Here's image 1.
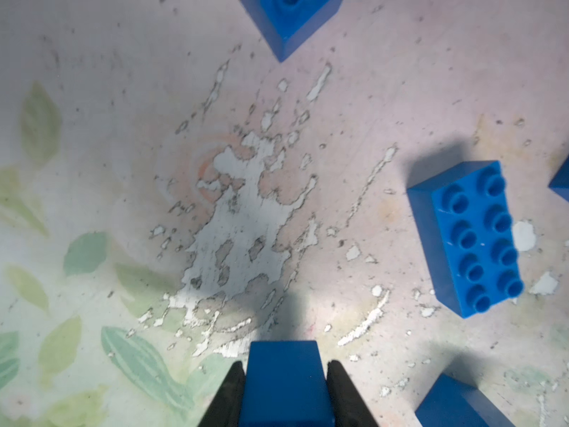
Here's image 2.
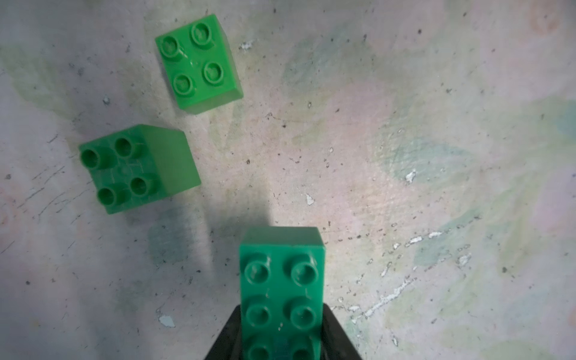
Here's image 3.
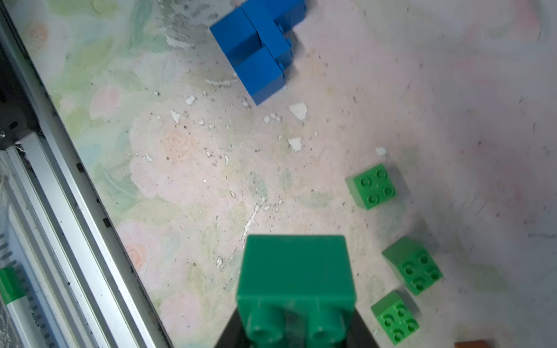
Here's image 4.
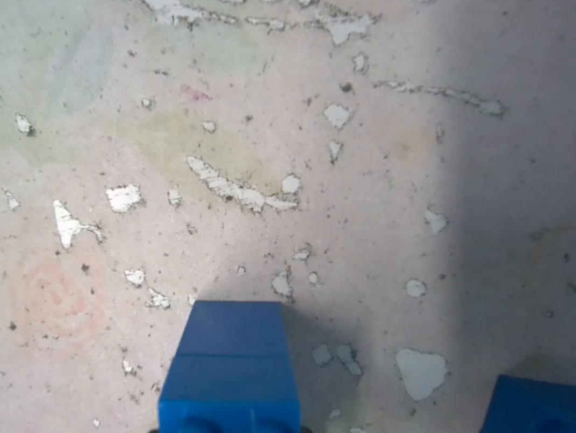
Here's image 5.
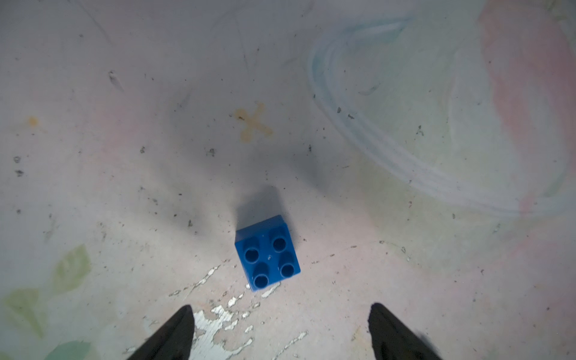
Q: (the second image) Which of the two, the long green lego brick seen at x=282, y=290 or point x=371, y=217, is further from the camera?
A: point x=371, y=217
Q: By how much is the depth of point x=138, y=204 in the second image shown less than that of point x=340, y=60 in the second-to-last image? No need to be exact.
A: 3 cm
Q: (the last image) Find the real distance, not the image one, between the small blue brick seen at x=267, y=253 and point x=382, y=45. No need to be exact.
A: 14 cm
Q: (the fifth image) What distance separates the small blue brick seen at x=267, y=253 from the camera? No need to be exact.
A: 12 cm
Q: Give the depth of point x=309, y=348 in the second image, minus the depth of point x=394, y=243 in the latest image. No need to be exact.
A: -8 cm
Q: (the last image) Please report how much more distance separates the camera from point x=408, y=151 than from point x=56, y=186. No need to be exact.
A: 3 cm
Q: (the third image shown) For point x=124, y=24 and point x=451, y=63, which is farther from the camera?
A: point x=124, y=24
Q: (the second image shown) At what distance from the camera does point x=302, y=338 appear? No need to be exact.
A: 8 cm
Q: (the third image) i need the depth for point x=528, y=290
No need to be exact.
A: 22 cm
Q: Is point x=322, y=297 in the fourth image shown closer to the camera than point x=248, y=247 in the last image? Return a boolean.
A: false
